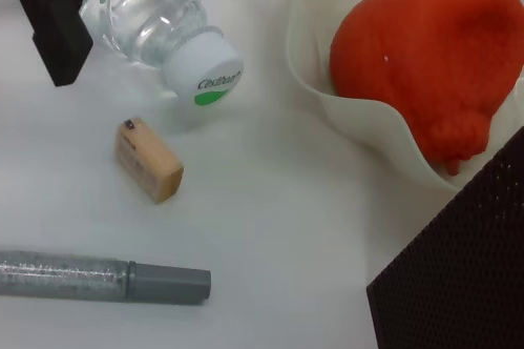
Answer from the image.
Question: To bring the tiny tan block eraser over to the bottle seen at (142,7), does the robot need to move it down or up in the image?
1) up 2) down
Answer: 1

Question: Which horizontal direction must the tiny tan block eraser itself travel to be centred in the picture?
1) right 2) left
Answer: 1

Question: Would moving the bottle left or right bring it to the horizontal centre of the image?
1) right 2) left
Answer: 1

